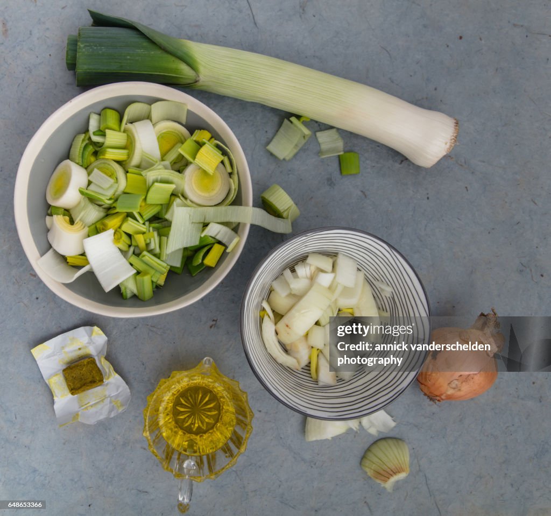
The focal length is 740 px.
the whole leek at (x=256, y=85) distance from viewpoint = 601 mm
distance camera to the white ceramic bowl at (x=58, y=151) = 564 mm
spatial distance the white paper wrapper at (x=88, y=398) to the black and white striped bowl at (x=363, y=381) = 228 mm
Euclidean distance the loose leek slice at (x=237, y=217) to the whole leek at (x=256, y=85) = 114 mm
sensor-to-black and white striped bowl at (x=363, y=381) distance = 579 mm
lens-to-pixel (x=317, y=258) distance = 580 mm
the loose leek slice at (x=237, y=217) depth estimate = 570 mm
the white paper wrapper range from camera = 615 mm
